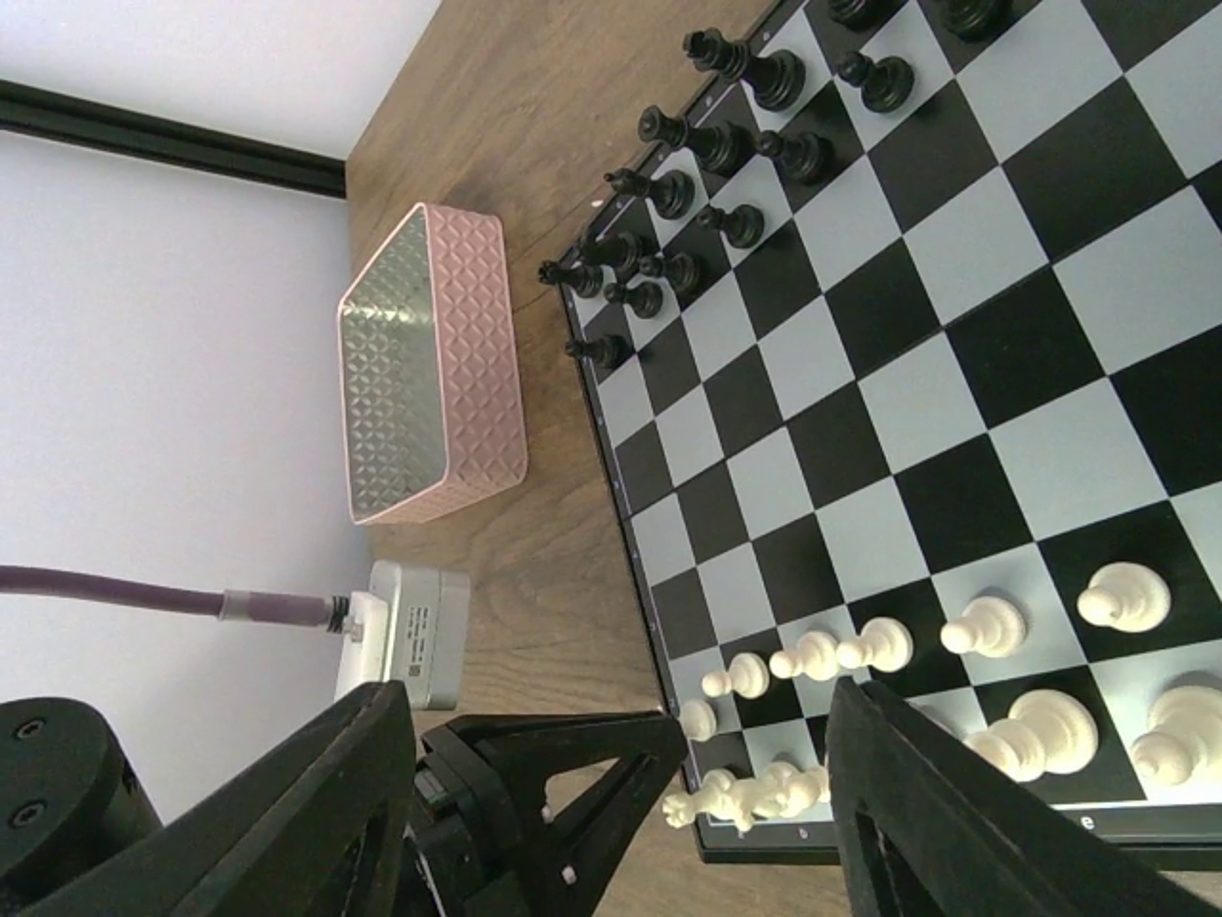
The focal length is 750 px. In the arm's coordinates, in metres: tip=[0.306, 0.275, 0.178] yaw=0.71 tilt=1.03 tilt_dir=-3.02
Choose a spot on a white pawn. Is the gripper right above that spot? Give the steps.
White pawn: at (1127, 597)
Going straight down, the gripper lands at: (1109, 621)
Error right in the image ≈ 0.007 m
Error up in the image ≈ 0.007 m
Image right, in the arm's axes = (cos(yaw), sin(yaw)) = (cos(0.71), sin(0.71)) = (0.758, 0.652)
Image up, in the arm's axes = (-sin(yaw), cos(yaw)) = (-0.652, 0.758)
Move = error right × image right + error up × image up = 0.007 × (0.758, 0.652) + 0.007 × (-0.652, 0.758) = (0.001, 0.010) m
Goal = tip + move = (0.306, 0.275) + (0.001, 0.010) = (0.307, 0.285) m
Length of the move = √(0.001² + 0.010²) = 0.010 m
Lined up (within 0.02 m)? 0.010 < 0.02, so yes
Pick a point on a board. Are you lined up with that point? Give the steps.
Board: at (913, 405)
Going straight down, the gripper lands at: (1109, 621)
Error right in the image ≈ -0.050 m
Error up in the image ≈ 0.057 m
Image right, in the arm's axes = (cos(yaw), sin(yaw)) = (cos(0.71), sin(0.71)) = (0.758, 0.652)
Image up, in the arm's axes = (-sin(yaw), cos(yaw)) = (-0.652, 0.758)
Move = error right × image right + error up × image up = -0.050 × (0.758, 0.652) + 0.057 × (-0.652, 0.758) = (-0.075, 0.011) m
Goal = tip + move = (0.306, 0.275) + (-0.075, 0.011) = (0.231, 0.286) m
Length of the move = √((-0.075)² + 0.011²) = 0.076 m
Lined up (within 0.02 m)? 0.076 ≥ 0.02, so no
